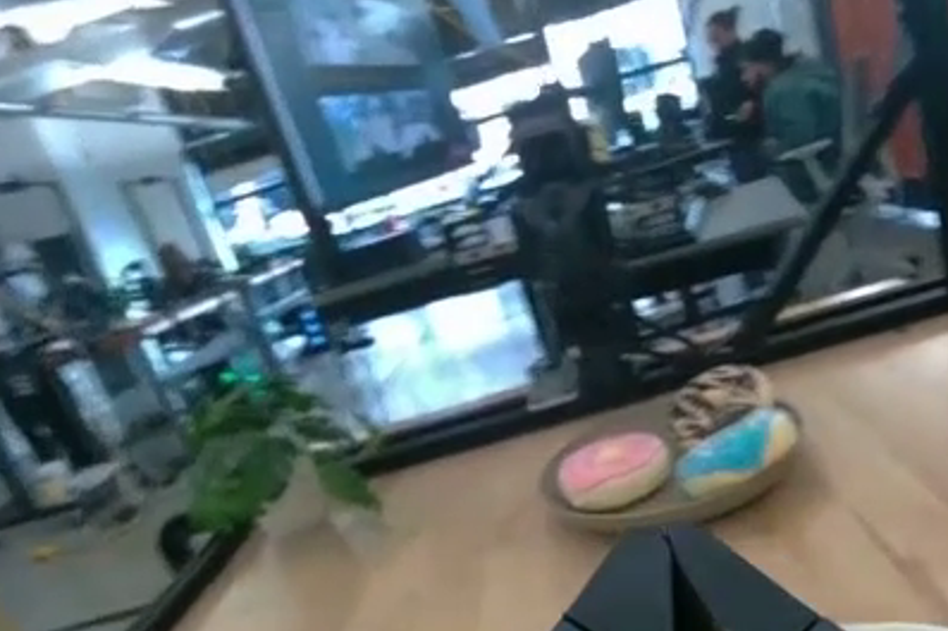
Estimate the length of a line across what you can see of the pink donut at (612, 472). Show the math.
Actual span ≈ 7.9 cm
Opposite edges: (560, 485), (669, 458)
Span in pixels = √((669 - 560)² + (485 - 458)²) = 112 px
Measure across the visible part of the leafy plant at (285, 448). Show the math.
Actual span ≈ 16.1 cm
Opposite edges: (194, 462), (373, 435)
Span in pixels = √((373 - 194)² + (462 - 435)²) = 181 px
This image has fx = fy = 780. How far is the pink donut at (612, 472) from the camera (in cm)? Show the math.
Distance from the camera = focal length · actual span / span in pixels = 780 · 7.9 / 112 = 55.0 cm
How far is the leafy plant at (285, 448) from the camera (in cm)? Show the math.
Distance from the camera = focal length · actual span / span in pixels = 780 · 16.1 / 181 = 69.4 cm
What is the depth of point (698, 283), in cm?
104.4
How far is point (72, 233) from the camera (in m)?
3.735
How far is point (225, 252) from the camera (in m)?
4.117
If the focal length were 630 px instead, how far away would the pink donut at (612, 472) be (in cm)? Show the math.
Distance from the camera = focal length · actual span / span in pixels = 630 · 7.9 / 112 = 44.4 cm
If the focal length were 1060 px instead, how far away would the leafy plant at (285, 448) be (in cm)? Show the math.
Distance from the camera = focal length · actual span / span in pixels = 1060 · 16.1 / 181 = 94.3 cm
